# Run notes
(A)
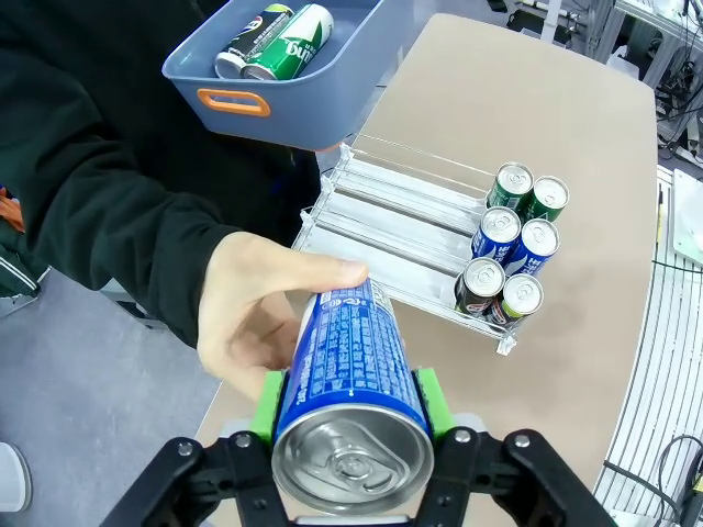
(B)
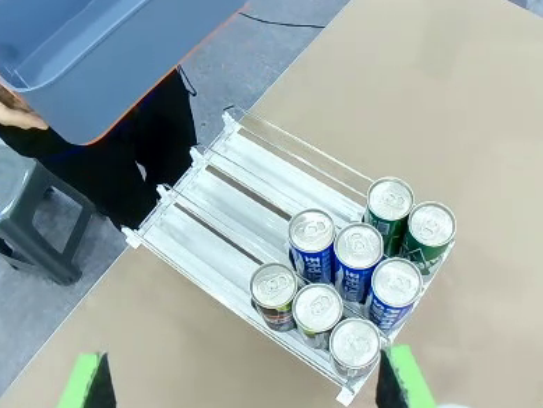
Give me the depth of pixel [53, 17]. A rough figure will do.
That's 54 cm.
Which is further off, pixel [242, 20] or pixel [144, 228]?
Pixel [242, 20] sits farther back.
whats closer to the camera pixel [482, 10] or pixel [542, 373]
The closer one is pixel [542, 373].
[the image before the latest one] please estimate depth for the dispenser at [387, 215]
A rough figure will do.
Its depth is about 65 cm.
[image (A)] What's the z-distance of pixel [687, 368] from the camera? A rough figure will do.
About 60 cm from the camera.
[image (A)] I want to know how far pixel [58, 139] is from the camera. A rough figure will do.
That's 30 cm.
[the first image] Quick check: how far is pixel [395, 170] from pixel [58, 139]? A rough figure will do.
Straight line: 53 cm.
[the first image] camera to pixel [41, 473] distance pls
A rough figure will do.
Approximately 134 cm.
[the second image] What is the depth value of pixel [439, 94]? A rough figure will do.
Close to 75 cm.
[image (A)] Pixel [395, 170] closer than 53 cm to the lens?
no
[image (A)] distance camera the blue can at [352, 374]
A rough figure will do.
It's roughly 11 cm from the lens.
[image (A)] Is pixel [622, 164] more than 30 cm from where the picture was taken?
yes
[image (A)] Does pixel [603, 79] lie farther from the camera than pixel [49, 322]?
no
